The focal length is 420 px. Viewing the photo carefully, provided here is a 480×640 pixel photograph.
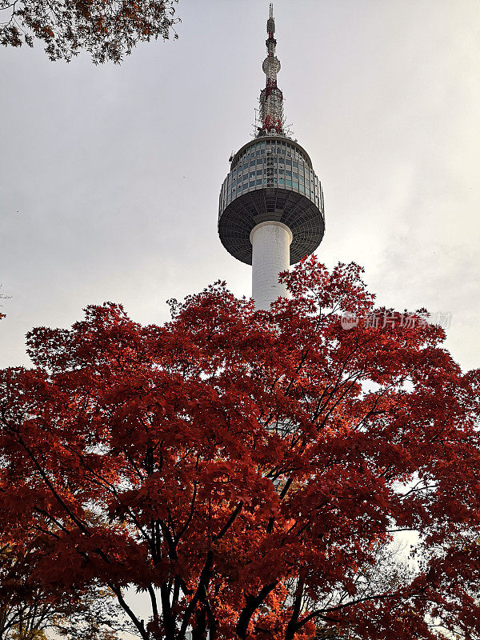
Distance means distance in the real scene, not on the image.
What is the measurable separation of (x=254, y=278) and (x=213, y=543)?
53184mm

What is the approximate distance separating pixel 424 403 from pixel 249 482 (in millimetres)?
5672

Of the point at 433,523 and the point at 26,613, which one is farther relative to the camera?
the point at 26,613

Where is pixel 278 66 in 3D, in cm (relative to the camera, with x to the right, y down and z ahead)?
(681, -4550, 7475)

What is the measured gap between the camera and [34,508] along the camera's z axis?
27.8ft

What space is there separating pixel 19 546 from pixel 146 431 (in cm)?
795

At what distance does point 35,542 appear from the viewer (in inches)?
402

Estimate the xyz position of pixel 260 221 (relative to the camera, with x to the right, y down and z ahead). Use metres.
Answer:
(3.12, -15.12, 63.84)

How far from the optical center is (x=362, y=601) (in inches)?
412

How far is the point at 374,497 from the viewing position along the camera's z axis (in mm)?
7141

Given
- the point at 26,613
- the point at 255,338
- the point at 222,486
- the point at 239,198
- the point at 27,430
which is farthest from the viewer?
the point at 239,198

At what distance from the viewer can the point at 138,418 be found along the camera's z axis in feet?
25.5

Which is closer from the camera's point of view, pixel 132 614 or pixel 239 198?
pixel 132 614

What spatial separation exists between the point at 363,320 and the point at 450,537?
5512mm

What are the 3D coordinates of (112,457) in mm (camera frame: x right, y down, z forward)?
(-3115, 3350, 10188)

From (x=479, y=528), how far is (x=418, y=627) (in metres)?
2.51

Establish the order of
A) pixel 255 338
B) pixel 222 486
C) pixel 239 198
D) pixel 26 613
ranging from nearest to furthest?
pixel 222 486
pixel 255 338
pixel 26 613
pixel 239 198

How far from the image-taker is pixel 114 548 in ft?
27.5

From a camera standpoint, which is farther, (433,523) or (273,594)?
(273,594)

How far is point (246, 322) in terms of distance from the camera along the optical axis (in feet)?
38.9

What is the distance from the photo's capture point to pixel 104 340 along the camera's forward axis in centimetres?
1089

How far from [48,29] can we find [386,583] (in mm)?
21274

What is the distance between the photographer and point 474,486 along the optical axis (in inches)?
337
